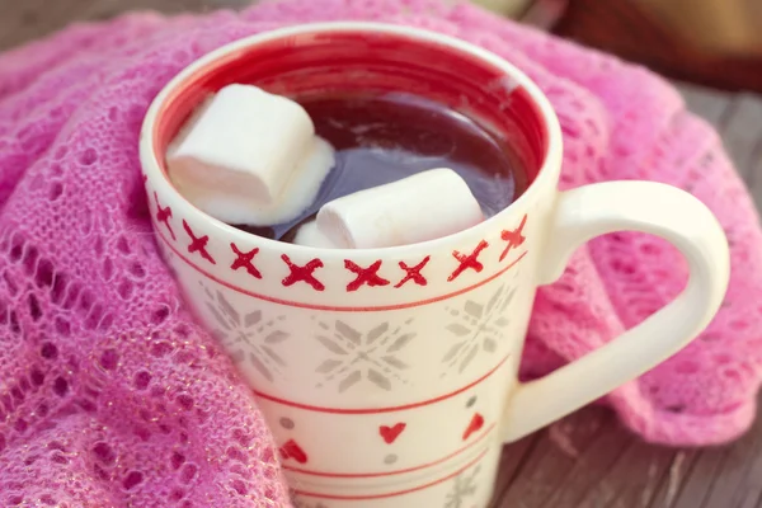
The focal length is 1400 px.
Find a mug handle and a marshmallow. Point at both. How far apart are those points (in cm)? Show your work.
Mug handle: at (653, 329), depth ≈ 30.9 cm
Marshmallow: at (401, 212), depth ≈ 28.3 cm
Gap in the image plane ≈ 6.1 cm
Depth gap = 30.9 - 28.3 = 2.6 cm
Straight-line distance = √(gap in the image plane² + depth gap²) = √(6.1² + 2.6²) = 6.6 cm
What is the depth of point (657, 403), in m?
0.36
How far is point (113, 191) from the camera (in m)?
0.31
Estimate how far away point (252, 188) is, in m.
0.30
